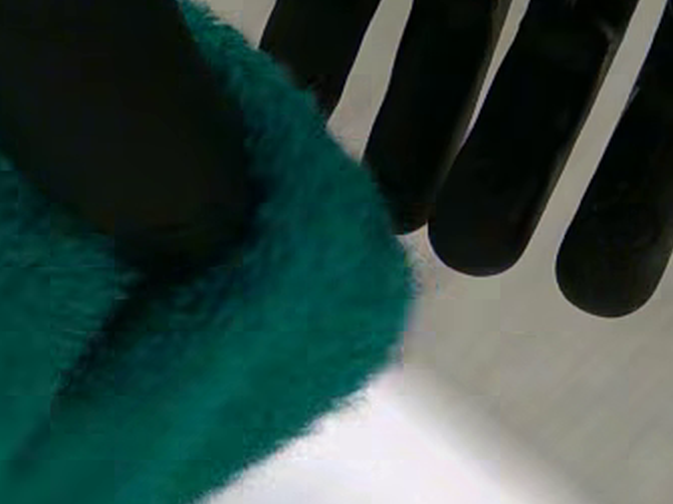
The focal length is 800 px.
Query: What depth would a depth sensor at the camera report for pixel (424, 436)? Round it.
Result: Roughly 52cm
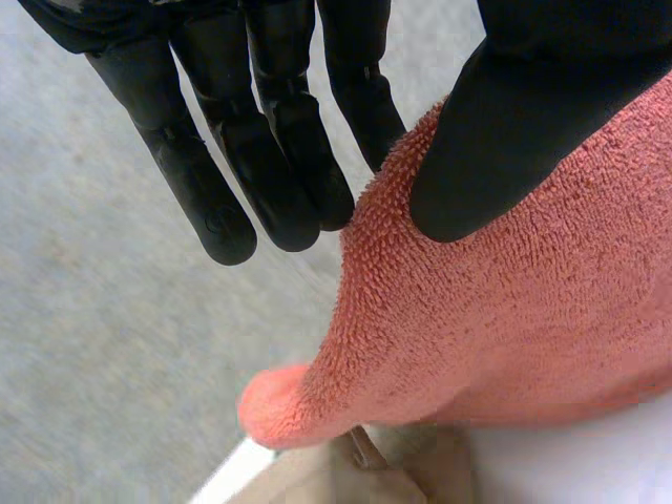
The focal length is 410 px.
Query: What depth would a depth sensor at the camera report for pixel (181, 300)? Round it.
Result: Roughly 65cm
